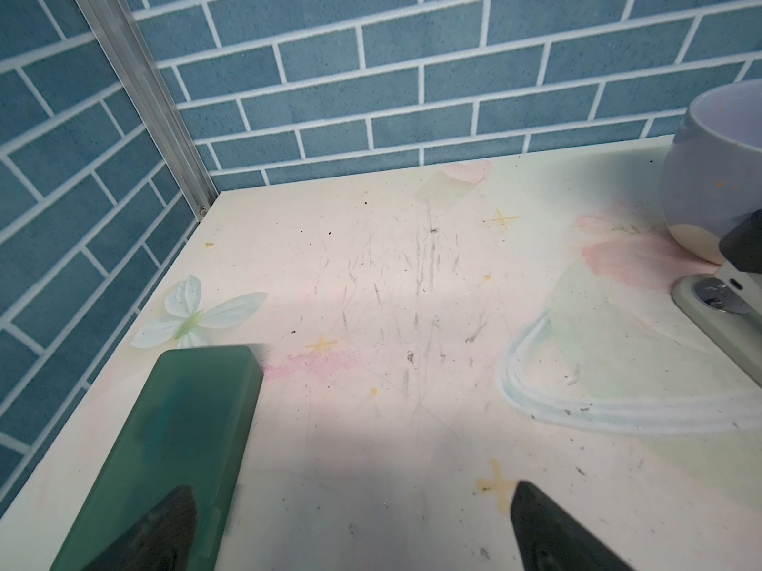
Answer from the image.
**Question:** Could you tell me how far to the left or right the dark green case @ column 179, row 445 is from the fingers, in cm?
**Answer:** Left 9.8cm.

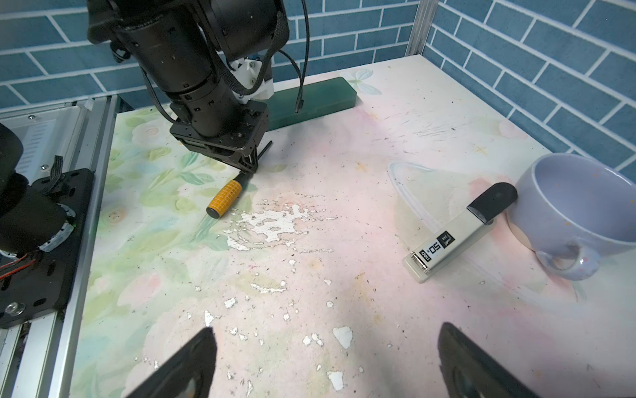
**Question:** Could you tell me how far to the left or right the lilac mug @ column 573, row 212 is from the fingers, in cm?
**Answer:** Right 32.7cm.

